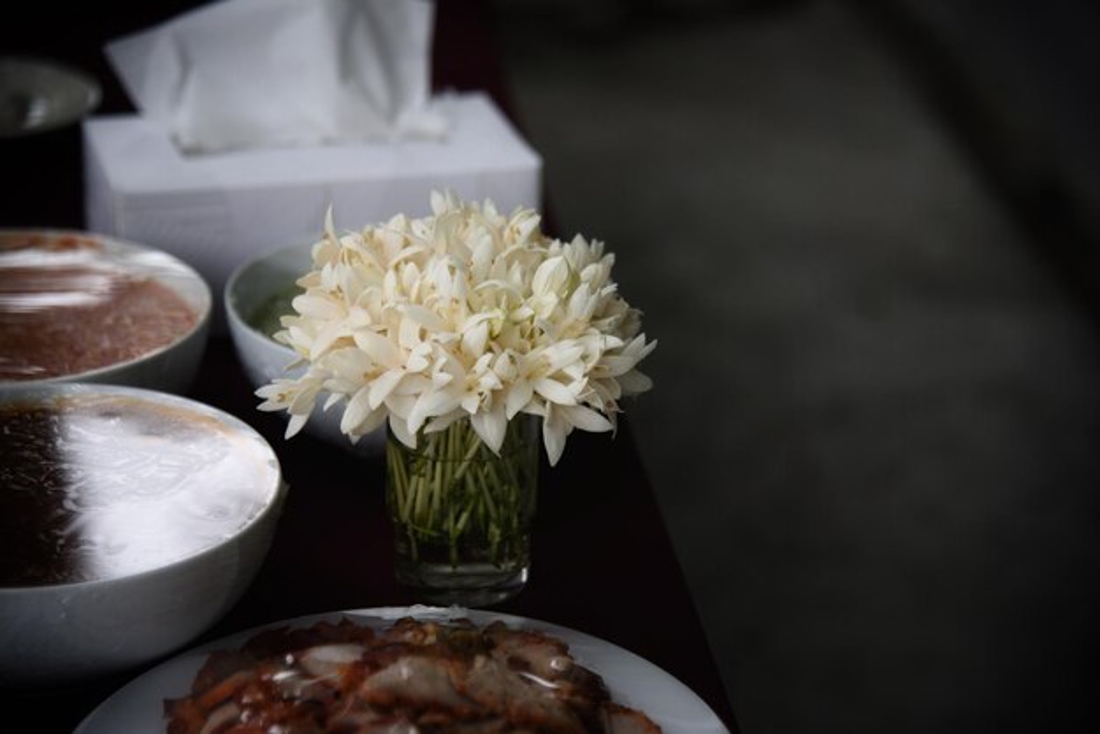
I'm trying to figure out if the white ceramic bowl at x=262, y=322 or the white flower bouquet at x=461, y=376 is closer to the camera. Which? the white flower bouquet
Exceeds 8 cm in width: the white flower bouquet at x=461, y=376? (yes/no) yes
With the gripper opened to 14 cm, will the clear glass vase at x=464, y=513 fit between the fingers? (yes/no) yes
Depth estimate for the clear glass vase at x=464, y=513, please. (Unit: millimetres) 1001 mm
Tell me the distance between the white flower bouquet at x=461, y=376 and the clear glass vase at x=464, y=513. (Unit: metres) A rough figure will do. 0.08 m
